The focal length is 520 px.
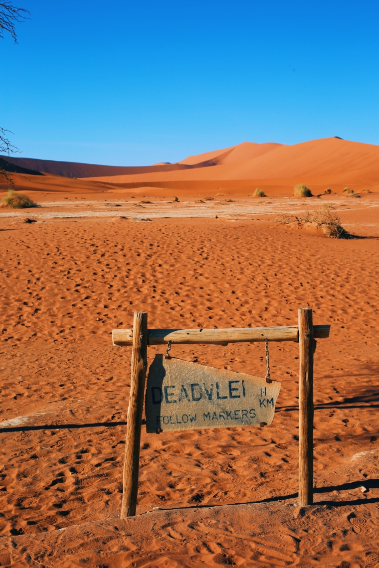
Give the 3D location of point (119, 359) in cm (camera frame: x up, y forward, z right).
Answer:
(-116, 788, -106)

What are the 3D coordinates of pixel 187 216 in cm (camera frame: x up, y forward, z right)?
(298, 2308, -10)

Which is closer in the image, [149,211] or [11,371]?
[11,371]

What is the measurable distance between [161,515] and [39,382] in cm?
386

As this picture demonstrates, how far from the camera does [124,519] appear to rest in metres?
3.46

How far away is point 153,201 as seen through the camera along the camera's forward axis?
37.7 m

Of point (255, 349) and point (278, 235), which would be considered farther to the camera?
point (278, 235)

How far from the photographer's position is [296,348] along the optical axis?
27.8 ft

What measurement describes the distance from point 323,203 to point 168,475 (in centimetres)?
2940

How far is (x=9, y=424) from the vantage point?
18.1 feet

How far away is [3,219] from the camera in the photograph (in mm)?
21625

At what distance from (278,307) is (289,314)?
1.17 feet

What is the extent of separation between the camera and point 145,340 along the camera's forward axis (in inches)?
133

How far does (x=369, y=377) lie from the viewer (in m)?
6.78

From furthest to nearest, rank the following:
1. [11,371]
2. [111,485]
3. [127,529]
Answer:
[11,371]
[111,485]
[127,529]

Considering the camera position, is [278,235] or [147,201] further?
[147,201]

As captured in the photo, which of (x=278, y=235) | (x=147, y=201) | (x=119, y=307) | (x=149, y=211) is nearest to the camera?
(x=119, y=307)

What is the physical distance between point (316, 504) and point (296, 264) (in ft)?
32.7

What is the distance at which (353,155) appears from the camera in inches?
3029

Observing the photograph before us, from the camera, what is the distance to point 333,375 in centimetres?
688

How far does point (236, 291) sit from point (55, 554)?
8.40 metres

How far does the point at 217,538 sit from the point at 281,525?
1.42 ft

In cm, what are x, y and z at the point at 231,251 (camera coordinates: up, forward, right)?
(87, 1408, 114)
